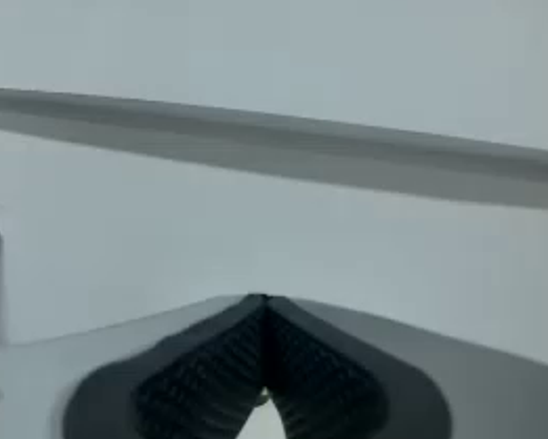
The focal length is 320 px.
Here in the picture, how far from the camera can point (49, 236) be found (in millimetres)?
1049

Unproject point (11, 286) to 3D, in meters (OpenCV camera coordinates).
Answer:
(-1.018, 0.314, 1.050)

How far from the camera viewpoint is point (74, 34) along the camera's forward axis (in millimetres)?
933

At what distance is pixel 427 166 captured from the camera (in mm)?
934

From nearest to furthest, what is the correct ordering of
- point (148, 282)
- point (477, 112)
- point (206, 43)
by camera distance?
point (477, 112), point (206, 43), point (148, 282)

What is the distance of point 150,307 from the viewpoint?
39.00 inches

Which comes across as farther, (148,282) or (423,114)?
(148,282)

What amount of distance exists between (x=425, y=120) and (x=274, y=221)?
1.716 feet

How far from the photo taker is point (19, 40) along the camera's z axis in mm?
969

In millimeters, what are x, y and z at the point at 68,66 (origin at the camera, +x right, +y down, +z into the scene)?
(-749, -521, 917)

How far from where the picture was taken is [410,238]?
930 millimetres

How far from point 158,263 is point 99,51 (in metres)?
0.76

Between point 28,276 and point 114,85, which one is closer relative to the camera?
point 114,85

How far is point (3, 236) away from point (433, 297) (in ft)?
5.19

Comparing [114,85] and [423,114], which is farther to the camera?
[114,85]

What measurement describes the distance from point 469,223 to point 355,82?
558 millimetres

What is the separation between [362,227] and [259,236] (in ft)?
1.02

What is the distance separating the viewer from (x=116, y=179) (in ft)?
3.40

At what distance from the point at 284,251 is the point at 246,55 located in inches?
23.57

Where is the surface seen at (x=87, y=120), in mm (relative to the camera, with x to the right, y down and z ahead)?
(-729, -357, 1070)

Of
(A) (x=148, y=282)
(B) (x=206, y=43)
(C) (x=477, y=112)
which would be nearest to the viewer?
(C) (x=477, y=112)

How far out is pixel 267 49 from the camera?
84.1cm

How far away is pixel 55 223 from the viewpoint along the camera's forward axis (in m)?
1.05
